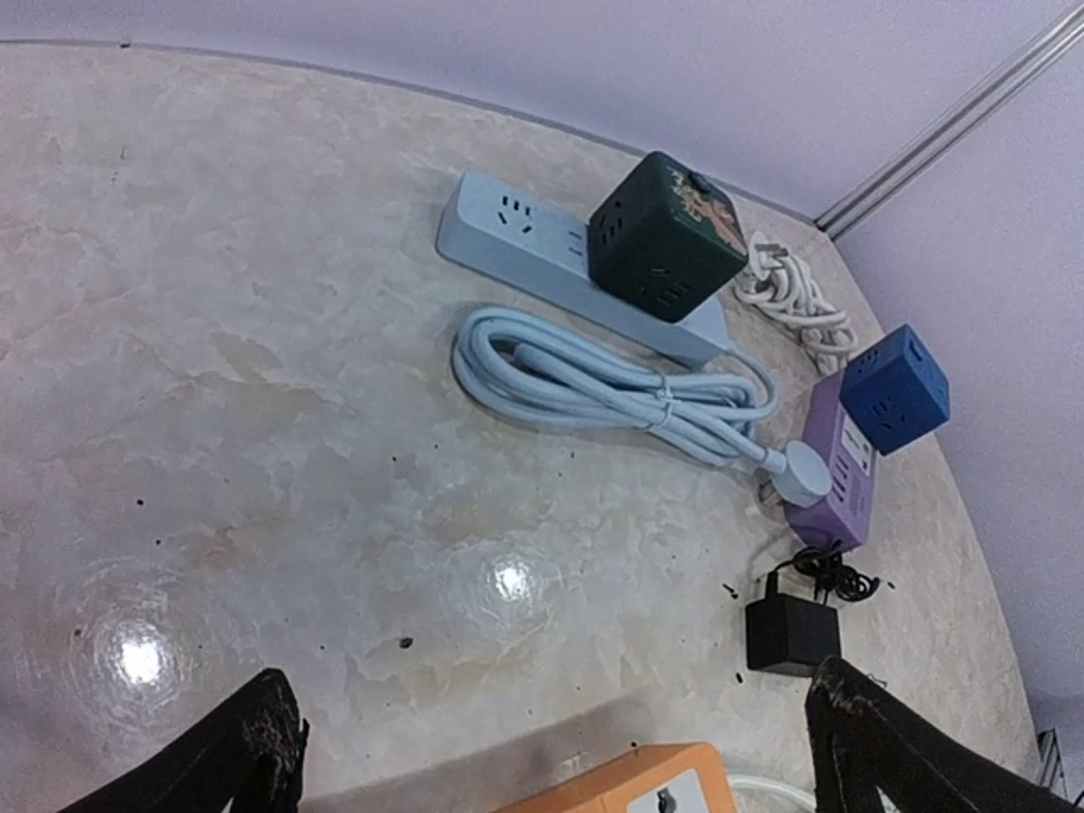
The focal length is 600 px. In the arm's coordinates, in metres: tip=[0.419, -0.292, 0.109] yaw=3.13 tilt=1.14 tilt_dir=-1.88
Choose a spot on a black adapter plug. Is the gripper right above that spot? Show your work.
Black adapter plug: pixel (791, 634)
Going straight down, the gripper lands at: (376, 726)
Offset right in the image ≈ 0.183 m
Offset up in the image ≈ 0.039 m
Image right, in the arm's axes = (cos(yaw), sin(yaw)) = (cos(3.13), sin(3.13)) = (-1.000, 0.012)
Image up, in the arm's axes = (-sin(yaw), cos(yaw)) = (-0.012, -1.000)
Move = offset right × image right + offset up × image up = 0.183 × (-1.000, 0.012) + 0.039 × (-0.012, -1.000) = (-0.183, -0.037) m
Target = tip + move = (0.419, -0.292) + (-0.183, -0.037) = (0.236, -0.329) m
Distance to move = √((-0.183)² + (-0.037)²) = 0.187 m
Lined up (within 0.02 m)? 0.187 ≥ 0.02, so no
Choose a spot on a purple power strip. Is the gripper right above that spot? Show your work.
Purple power strip: pixel (834, 524)
Going straight down, the gripper lands at: (376, 726)
Offset right in the image ≈ 0.245 m
Offset up in the image ≈ 0.107 m
Image right, in the arm's axes = (cos(yaw), sin(yaw)) = (cos(3.13), sin(3.13)) = (-1.000, 0.012)
Image up, in the arm's axes = (-sin(yaw), cos(yaw)) = (-0.012, -1.000)
Move = offset right × image right + offset up × image up = 0.245 × (-1.000, 0.012) + 0.107 × (-0.012, -1.000) = (-0.246, -0.104) m
Target = tip + move = (0.419, -0.292) + (-0.246, -0.104) = (0.173, -0.396) m
Distance to move = √((-0.246)² + (-0.104)²) = 0.267 m
Lined up (within 0.02 m)? 0.267 ≥ 0.02, so no
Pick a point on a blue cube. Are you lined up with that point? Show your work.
Blue cube: pixel (893, 393)
Going straight down, the gripper lands at: (376, 726)
Offset right in the image ≈ 0.295 m
Offset up in the image ≈ 0.190 m
Image right, in the arm's axes = (cos(yaw), sin(yaw)) = (cos(3.13), sin(3.13)) = (-1.000, 0.012)
Image up, in the arm's axes = (-sin(yaw), cos(yaw)) = (-0.012, -1.000)
Move = offset right × image right + offset up × image up = 0.295 × (-1.000, 0.012) + 0.190 × (-0.012, -1.000) = (-0.297, -0.186) m
Target = tip + move = (0.419, -0.292) + (-0.297, -0.186) = (0.122, -0.478) m
Distance to move = √((-0.297)² + (-0.186)²) = 0.350 m
Lined up (within 0.02 m)? 0.350 ≥ 0.02, so no
